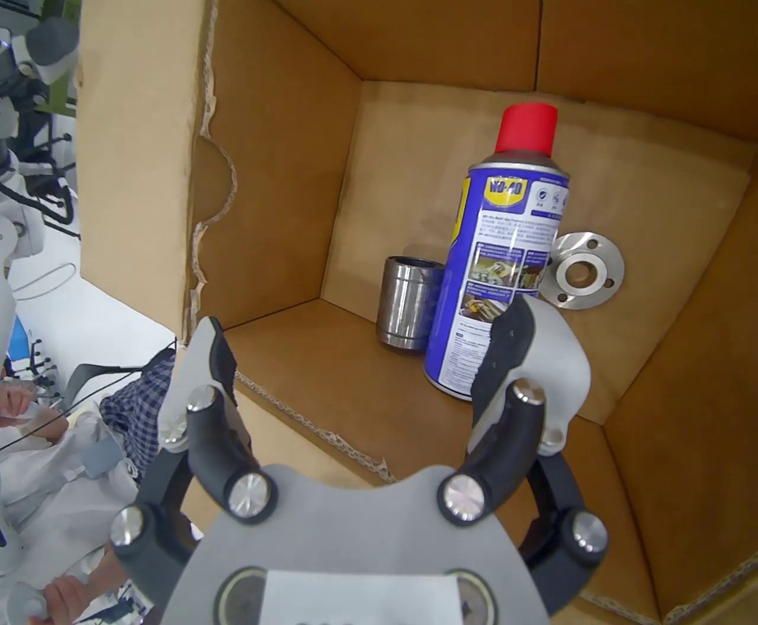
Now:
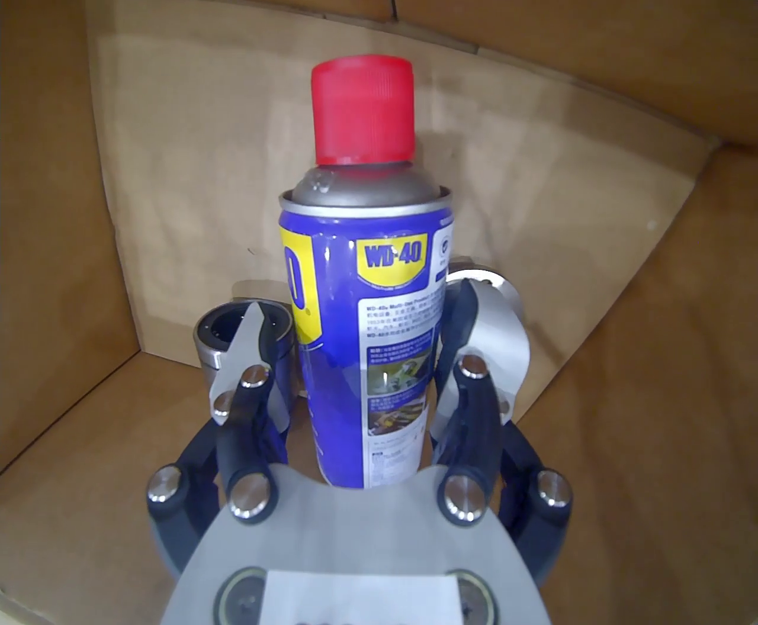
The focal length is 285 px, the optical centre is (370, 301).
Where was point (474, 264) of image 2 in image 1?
[583, 233]
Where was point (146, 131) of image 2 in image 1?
[380, 151]
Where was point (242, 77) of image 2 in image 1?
[444, 122]
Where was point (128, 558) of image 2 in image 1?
[314, 385]
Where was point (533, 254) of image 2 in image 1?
[630, 226]
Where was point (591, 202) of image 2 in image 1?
[671, 188]
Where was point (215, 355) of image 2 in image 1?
[399, 270]
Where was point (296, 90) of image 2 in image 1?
[474, 127]
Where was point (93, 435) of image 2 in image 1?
[294, 327]
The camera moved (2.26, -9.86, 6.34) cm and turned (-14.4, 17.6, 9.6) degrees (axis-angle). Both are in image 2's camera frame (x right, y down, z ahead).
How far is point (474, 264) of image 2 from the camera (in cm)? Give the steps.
Match in image 1: (583, 233)
Lens distortion: too large to triangulate
Depth by eye ≈ 14.0 cm
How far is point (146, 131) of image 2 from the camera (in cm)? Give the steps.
Match in image 1: (380, 151)
Lens distortion: too large to triangulate
Depth by eye ≈ 13.1 cm
